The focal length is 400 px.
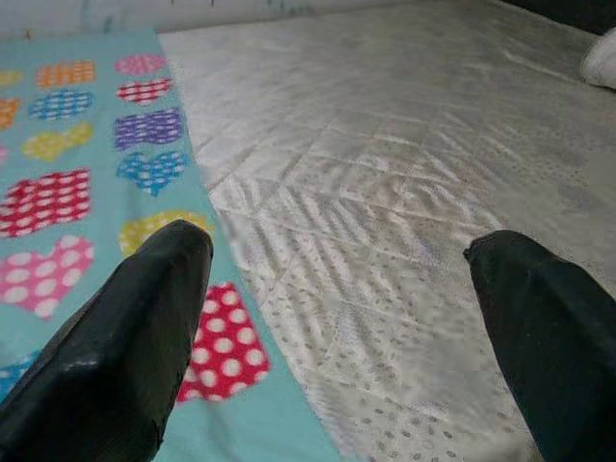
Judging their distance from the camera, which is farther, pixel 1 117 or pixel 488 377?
pixel 1 117

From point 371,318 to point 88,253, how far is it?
1.332 ft

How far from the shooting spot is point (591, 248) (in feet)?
1.872

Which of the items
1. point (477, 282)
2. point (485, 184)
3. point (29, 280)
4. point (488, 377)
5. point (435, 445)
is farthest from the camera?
point (485, 184)

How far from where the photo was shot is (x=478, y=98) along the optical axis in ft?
2.998

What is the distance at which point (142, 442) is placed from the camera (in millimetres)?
67

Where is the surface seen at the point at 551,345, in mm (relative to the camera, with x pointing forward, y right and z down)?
(70, 44, 21)

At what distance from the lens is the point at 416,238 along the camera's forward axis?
0.591m

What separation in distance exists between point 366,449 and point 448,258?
11.24 inches

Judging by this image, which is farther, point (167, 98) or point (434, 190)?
point (167, 98)

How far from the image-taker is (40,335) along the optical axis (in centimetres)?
46.9

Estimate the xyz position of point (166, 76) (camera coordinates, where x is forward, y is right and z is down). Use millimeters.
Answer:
(988, -357, -391)

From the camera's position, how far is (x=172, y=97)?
2.987 feet

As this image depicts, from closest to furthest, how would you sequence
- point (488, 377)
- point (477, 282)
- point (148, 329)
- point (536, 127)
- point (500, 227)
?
point (148, 329), point (477, 282), point (488, 377), point (500, 227), point (536, 127)

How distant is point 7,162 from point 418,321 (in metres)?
0.762

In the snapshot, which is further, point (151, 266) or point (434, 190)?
point (434, 190)

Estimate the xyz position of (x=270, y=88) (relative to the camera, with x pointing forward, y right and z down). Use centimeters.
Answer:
(95.1, -9.2, -34.7)

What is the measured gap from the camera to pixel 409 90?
3.082ft

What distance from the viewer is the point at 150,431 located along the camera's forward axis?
6.9 cm

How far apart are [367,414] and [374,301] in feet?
0.475

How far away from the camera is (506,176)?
0.696 metres

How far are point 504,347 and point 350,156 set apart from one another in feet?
2.230

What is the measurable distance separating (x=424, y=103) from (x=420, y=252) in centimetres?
46.9
